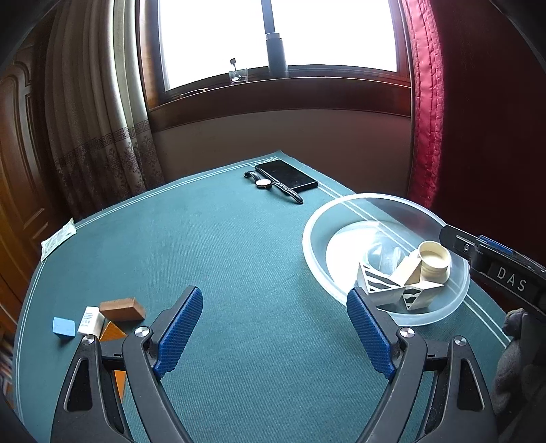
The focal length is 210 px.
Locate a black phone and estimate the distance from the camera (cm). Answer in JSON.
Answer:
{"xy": [286, 174], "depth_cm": 44.9}

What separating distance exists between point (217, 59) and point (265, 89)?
11.58 inches

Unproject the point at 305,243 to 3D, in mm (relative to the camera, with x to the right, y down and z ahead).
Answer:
(38, 14, 239)

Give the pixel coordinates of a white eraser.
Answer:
[90,320]

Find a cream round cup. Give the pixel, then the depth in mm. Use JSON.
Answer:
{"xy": [434, 260], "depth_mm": 215}

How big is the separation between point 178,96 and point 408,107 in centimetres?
88.8

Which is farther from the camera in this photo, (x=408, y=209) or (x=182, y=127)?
(x=182, y=127)

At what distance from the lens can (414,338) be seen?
0.062 meters

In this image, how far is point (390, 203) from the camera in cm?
30.6

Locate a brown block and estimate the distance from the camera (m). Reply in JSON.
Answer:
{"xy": [120, 309], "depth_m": 0.181}

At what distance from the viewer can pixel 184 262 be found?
0.274 m

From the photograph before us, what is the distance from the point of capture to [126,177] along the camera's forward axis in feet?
2.458

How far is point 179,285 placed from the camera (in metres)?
0.242

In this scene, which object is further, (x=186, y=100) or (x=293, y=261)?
(x=186, y=100)

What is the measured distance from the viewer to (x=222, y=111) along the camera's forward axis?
0.658 metres

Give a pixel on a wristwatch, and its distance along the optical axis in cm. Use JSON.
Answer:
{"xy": [270, 184], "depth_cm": 42.0}

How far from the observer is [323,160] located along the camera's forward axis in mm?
706

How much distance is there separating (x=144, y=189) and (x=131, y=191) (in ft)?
0.254

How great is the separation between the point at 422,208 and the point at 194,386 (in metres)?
0.378

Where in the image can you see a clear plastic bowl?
(314, 258)

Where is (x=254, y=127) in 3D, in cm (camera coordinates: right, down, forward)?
(-6.8, -36.9, 67.9)

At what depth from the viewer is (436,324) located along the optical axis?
16.0 cm

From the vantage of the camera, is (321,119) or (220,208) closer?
(220,208)
